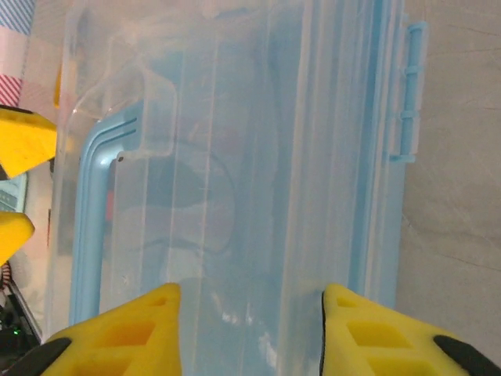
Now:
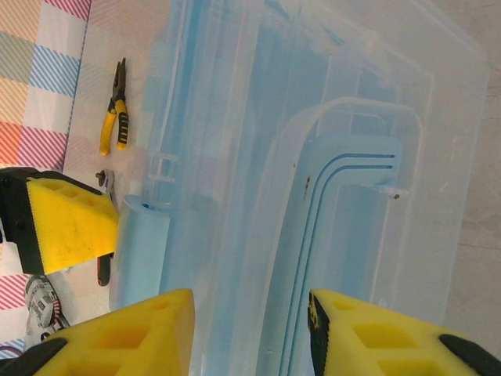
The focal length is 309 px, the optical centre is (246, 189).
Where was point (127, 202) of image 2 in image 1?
moved
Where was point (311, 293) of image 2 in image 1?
on the gripper
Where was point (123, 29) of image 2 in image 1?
out of view
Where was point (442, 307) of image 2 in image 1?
hidden
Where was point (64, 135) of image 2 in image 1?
[18, 80]
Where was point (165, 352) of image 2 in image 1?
on the gripper
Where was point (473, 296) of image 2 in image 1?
[472, 326]
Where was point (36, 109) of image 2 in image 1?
out of view
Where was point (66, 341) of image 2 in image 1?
on the gripper
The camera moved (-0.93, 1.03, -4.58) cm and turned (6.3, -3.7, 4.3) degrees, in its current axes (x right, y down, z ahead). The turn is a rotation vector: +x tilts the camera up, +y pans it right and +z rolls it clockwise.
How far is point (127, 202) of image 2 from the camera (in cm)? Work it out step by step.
In image 1: it moved, so can't triangulate
Depth ~ 14.7 cm
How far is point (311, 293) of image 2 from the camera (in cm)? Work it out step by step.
In image 1: it moves with the camera, so can't triangulate
Depth ~ 8.8 cm
